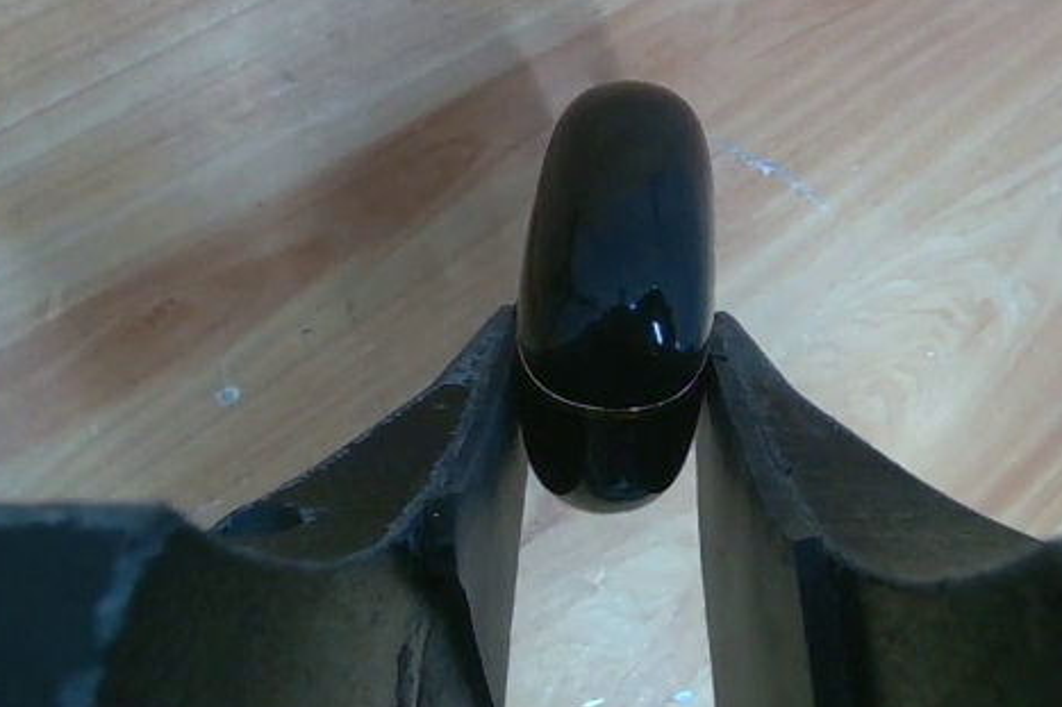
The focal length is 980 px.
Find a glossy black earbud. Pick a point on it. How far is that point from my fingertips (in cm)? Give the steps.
Where the fingertips would meet: pixel (614, 331), depth ≈ 14.9 cm
Glossy black earbud: pixel (617, 273), depth ≈ 11.0 cm
Forward = object depth - fingertip depth = 11.0 - 14.9 = -3.9 cm
Right of the fingertips ≈ 0.1 cm
Down from the fingertips ≈ -1.1 cm
Straight-line distance = √(forward² + right² + down²) = √((-3.9)² + 0.1² + (-1.1)²) = 4.1 cm
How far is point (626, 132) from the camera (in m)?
0.123
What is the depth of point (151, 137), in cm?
13.2
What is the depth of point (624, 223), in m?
0.113
